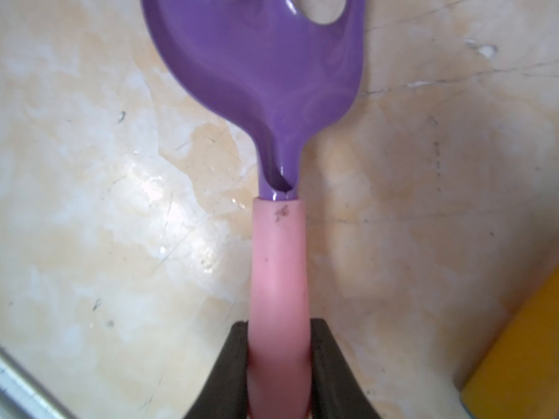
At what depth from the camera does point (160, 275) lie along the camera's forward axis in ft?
0.352

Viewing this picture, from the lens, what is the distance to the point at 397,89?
0.103 metres

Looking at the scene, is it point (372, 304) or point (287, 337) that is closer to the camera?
point (287, 337)

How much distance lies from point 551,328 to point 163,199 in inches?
6.73

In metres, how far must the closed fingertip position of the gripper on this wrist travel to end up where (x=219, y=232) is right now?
0.049

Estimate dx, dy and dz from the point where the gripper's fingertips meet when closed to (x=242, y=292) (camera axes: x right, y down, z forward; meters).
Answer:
(-0.016, -0.013, 0.015)

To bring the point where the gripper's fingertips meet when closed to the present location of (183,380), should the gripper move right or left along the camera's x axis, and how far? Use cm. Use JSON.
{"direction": "left", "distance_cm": 4.6}

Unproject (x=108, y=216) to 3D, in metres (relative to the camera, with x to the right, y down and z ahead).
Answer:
(-0.076, 0.003, 0.103)

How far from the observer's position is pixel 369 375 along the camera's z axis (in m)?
0.119

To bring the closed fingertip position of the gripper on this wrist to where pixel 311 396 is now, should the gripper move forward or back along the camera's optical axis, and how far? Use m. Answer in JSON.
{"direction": "back", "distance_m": 0.031}

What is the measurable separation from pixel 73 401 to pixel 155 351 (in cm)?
4.7

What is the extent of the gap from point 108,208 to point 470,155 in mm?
164

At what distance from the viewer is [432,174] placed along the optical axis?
4.26 inches

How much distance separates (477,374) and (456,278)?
0.043m

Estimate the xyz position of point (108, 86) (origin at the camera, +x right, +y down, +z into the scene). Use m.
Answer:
(-0.072, -0.048, 0.096)

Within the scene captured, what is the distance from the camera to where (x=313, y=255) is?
110mm

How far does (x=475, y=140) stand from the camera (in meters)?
0.107

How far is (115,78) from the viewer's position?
0.315 ft

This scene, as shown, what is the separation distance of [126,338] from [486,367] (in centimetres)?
16.9

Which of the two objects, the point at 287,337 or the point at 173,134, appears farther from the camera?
the point at 173,134

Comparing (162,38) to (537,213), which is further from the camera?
(537,213)

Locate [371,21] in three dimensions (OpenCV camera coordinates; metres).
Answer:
(0.039, -0.074, 0.099)

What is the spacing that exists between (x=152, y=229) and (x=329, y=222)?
0.080 metres

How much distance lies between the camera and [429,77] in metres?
0.103

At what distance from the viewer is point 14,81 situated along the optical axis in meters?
0.094
